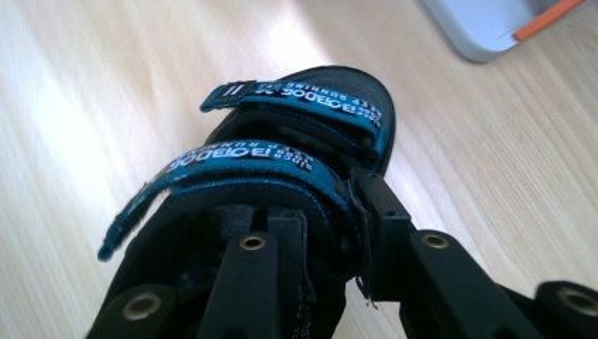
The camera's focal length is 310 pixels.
How far away does point (272, 242) sit from the point where this was shot?
About 6.9 centimetres.
How far away does point (24, 238) sit from the point where this was shot?
About 14.4 centimetres.
How far away does point (172, 38) sit from the point where this was shot?
About 17.9 centimetres.
How far away does point (531, 242) sit from the point where this was shot?
About 18.6 centimetres.
How far away does point (20, 286) sit from the point where this was shot?
About 13.9 centimetres.
How far away does point (277, 222) sit from the point where this was shot?
About 7.6 centimetres.
